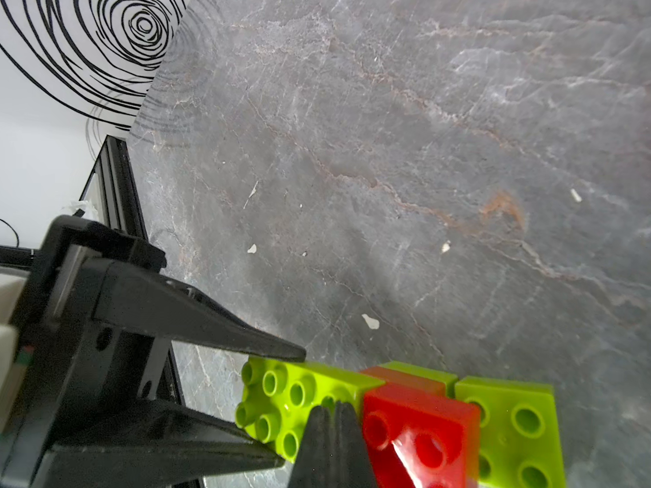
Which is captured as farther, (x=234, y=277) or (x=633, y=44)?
(x=234, y=277)

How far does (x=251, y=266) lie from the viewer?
0.766 feet

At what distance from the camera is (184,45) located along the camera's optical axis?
1.289 ft

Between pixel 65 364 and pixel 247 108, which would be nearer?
pixel 65 364

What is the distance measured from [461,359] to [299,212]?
5.20 inches

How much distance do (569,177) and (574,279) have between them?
3.9cm

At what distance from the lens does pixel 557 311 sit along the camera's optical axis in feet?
0.373

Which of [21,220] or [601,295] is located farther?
[21,220]

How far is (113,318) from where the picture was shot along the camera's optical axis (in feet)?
0.353

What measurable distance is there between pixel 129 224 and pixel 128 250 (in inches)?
12.48

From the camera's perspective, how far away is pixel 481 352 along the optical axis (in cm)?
12.8

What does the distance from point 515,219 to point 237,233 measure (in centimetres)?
19.9

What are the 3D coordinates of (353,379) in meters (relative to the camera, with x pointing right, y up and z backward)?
(0.010, -0.045, -0.106)

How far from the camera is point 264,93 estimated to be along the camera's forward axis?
0.262 m

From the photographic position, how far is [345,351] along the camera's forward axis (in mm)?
169

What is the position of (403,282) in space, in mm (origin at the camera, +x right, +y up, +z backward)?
(41, -19, -155)

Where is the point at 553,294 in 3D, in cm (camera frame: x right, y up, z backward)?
(9.0, -1.9, -11.6)

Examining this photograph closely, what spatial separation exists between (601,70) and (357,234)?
125mm

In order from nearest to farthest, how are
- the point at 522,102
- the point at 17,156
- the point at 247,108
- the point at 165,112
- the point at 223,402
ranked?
1. the point at 522,102
2. the point at 223,402
3. the point at 247,108
4. the point at 165,112
5. the point at 17,156

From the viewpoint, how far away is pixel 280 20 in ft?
0.871

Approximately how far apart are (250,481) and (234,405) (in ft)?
0.151

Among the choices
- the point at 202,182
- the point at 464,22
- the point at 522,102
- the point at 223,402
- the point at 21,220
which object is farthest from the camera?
the point at 21,220

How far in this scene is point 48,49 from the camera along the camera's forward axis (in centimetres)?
43.1
